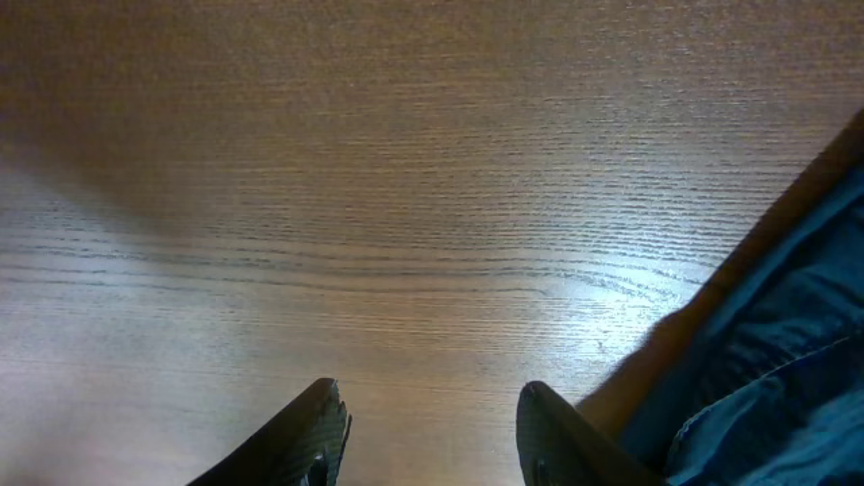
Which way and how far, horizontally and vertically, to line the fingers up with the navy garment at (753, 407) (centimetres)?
right by 15 cm / down by 8 cm
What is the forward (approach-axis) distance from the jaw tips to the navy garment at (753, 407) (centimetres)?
8 cm
